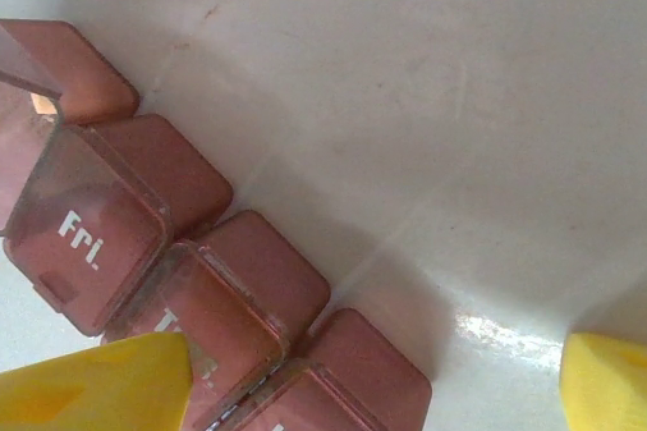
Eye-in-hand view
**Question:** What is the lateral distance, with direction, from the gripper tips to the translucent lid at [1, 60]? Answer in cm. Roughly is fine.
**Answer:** 6 cm to the left

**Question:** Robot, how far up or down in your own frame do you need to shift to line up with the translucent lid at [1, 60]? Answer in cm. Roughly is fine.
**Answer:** 5 cm up

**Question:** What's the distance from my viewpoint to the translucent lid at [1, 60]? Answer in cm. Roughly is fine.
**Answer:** around 8 cm

